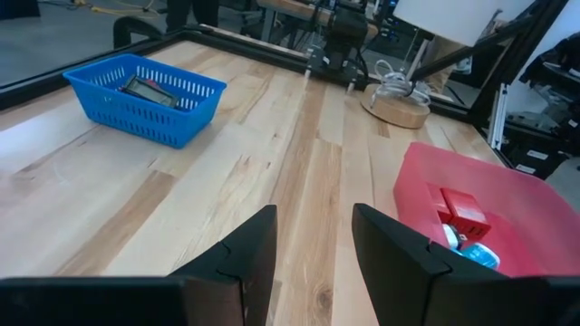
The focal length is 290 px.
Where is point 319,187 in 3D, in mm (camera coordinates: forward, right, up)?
(358, 33, -27)

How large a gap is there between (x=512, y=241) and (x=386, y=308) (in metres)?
0.381

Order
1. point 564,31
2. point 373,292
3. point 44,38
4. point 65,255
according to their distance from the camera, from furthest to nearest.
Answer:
point 44,38 → point 564,31 → point 65,255 → point 373,292

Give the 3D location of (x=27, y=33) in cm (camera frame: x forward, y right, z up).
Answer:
(271.0, -246.3, 123.2)

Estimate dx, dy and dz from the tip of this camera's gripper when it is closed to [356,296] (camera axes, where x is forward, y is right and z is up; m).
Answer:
(0.139, 0.045, -0.092)

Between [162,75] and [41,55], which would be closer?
[162,75]

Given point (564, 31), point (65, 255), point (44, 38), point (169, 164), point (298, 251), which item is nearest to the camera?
point (65, 255)

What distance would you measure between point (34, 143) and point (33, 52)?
3037 millimetres

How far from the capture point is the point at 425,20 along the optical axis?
18.91 inches

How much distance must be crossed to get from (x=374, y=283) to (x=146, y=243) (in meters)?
0.213

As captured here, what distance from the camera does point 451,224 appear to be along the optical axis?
33.1 centimetres

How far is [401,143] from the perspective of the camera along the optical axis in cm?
52.2

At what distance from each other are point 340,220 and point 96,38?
368.2 cm

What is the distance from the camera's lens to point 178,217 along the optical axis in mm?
269

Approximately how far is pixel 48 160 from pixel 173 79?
18.4 centimetres

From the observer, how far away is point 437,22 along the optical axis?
1.557ft

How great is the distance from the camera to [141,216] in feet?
0.852

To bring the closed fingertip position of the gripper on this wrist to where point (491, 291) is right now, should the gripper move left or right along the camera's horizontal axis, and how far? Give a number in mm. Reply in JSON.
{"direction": "right", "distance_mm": 20}

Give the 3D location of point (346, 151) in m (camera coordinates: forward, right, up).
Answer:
(0.448, 0.083, 0.022)

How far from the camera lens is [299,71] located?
27.92 inches

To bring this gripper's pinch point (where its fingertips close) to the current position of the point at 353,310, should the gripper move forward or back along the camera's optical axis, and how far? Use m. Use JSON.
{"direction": "forward", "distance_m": 0.128}

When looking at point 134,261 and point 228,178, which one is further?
point 228,178

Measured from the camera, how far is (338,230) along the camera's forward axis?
0.307m

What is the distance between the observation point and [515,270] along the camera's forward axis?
1.050 feet

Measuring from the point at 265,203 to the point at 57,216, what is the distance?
18.1cm

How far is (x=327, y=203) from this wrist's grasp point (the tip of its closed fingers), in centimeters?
23.2

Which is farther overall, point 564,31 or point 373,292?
point 564,31
